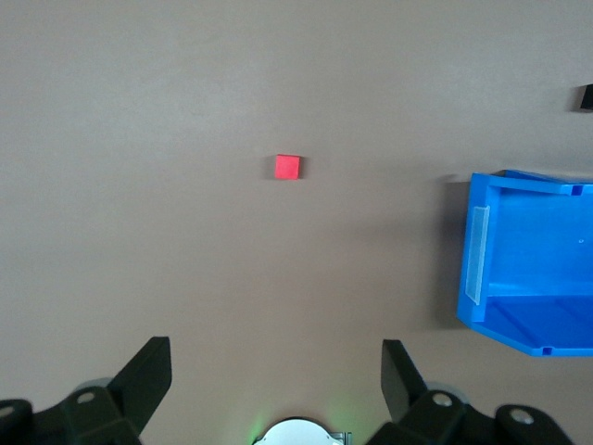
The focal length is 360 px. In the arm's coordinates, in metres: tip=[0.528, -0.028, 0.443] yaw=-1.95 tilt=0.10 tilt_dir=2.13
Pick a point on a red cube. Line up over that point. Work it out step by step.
Red cube: pixel (287, 162)
Where the gripper would land: (308, 220)
Gap right in the image ≈ -0.030 m
Gap up in the image ≈ 0.095 m
Image right, in the arm's axes = (cos(yaw), sin(yaw)) = (cos(-1.95), sin(-1.95)) = (-0.370, -0.929)
Image up, in the arm's axes = (-sin(yaw), cos(yaw)) = (0.929, -0.370)
Move = gap right × image right + gap up × image up = -0.030 × (-0.370, -0.929) + 0.095 × (0.929, -0.370) = (0.099, -0.007) m
New position = tip + move = (0.528, -0.028) + (0.099, -0.007) = (0.627, -0.035) m
Distance to move = √(0.099² + (-0.007)²) = 0.099 m
Lined up already (within 0.02 m)? 0.099 ≥ 0.02, so no
